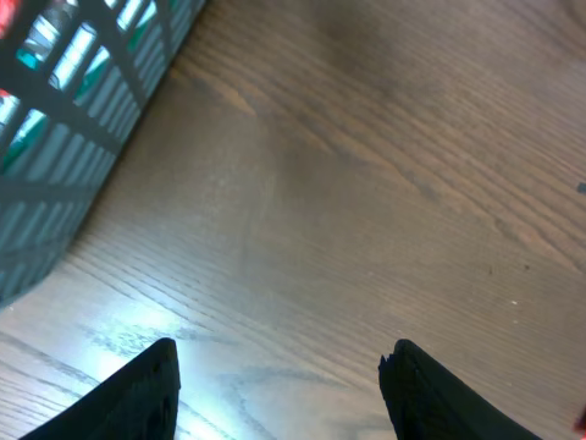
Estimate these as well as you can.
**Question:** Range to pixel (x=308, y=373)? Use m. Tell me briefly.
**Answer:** Roughly 0.346 metres.

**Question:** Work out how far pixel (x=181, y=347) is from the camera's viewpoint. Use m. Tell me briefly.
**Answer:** The depth is 0.329 metres.

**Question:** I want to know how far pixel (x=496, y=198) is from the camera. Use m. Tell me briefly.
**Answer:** It's 0.374 metres away.

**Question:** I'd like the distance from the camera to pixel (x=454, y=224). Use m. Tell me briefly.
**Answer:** Approximately 0.367 metres.

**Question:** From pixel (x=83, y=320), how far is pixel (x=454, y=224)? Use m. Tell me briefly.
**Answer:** About 0.332 metres apart.

